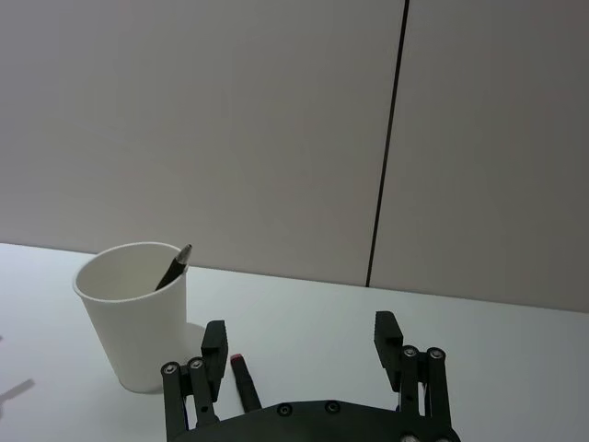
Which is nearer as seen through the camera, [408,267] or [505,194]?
[505,194]

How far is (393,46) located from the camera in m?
0.339

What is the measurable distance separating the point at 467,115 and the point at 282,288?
287 mm

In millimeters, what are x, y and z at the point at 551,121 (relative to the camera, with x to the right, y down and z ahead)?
(249, -96, 344)

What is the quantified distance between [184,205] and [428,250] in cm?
30.6

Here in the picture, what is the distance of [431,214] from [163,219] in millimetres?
334

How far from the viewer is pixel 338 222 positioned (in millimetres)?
436

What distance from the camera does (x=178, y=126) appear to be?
412mm

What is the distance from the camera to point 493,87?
13.38 inches

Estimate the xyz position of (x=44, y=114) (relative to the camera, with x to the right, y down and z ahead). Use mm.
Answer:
(-298, -129, 432)

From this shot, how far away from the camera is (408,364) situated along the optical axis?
0.473 ft

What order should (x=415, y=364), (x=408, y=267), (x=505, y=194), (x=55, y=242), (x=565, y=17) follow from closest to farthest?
1. (x=415, y=364)
2. (x=565, y=17)
3. (x=505, y=194)
4. (x=408, y=267)
5. (x=55, y=242)

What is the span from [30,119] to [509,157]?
0.549 metres

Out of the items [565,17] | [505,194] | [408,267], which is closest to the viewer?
[565,17]

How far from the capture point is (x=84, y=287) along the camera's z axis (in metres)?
0.292

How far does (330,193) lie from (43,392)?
341 millimetres

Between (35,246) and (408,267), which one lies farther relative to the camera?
(35,246)

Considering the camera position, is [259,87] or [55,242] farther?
[55,242]

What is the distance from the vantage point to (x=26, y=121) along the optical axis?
440mm

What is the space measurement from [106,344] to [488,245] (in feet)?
1.331

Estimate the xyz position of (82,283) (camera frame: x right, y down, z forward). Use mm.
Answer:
(-171, 50, 293)

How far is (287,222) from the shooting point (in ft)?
1.469

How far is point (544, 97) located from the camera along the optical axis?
0.336 meters
